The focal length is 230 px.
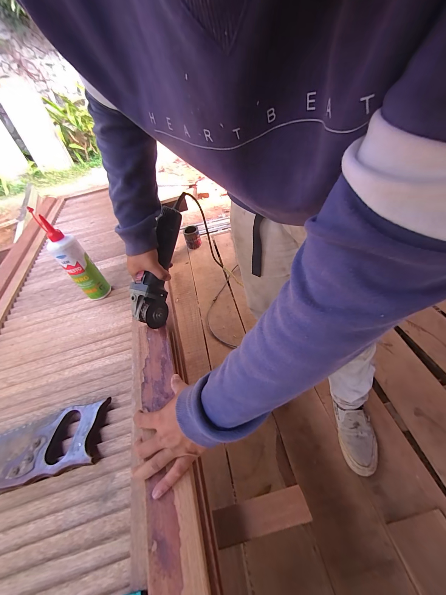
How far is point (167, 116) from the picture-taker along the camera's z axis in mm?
218

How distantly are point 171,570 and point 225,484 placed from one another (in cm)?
52.6

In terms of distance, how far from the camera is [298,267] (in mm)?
183

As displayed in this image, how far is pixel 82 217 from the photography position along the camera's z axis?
1005mm

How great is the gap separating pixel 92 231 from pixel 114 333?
58.2 centimetres

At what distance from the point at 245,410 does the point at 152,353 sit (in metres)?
0.27

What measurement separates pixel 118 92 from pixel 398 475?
41.79 inches

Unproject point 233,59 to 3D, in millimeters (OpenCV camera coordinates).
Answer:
(6, -142, 135)

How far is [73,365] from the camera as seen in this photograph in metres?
0.52

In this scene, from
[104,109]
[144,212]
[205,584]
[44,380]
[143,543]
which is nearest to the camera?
[205,584]

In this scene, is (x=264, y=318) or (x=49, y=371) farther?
(x=49, y=371)

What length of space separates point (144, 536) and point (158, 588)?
64mm

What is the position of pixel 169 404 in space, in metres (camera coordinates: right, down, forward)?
(-0.080, 0.159, 0.338)

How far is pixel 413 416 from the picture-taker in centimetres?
77.1

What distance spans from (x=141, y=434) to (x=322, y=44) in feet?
1.57

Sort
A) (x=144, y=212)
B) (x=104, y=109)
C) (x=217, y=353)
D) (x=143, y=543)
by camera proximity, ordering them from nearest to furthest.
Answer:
1. (x=143, y=543)
2. (x=104, y=109)
3. (x=144, y=212)
4. (x=217, y=353)

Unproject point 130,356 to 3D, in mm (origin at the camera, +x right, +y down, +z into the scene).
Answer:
(-208, 133, 512)

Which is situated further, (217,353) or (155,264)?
(217,353)

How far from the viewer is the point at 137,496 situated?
13.25 inches

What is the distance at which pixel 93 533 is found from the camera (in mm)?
325

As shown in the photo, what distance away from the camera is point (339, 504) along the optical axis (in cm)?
64.2

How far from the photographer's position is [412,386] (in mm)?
821

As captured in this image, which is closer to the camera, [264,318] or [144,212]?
[264,318]
